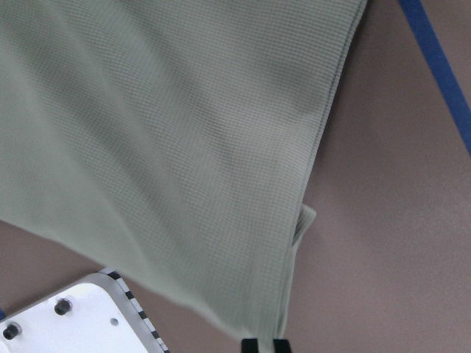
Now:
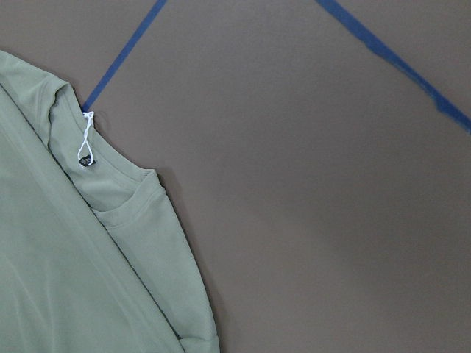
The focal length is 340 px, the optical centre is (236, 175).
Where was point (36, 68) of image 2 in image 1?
out of view
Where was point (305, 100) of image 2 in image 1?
out of view
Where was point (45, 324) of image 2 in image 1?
out of view
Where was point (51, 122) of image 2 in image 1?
out of view
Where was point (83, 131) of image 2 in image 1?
out of view
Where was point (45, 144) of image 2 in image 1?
out of view
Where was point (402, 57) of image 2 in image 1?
out of view
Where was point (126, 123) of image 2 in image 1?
out of view
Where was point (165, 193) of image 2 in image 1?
out of view
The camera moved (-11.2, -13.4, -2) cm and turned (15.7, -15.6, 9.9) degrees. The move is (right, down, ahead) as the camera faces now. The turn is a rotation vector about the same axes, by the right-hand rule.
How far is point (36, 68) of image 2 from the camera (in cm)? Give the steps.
In image 1: out of view, so can't triangulate
Depth by eye ≈ 41.3 cm
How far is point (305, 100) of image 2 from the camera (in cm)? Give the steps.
In image 1: out of view, so can't triangulate
Depth by eye ≈ 28.5 cm
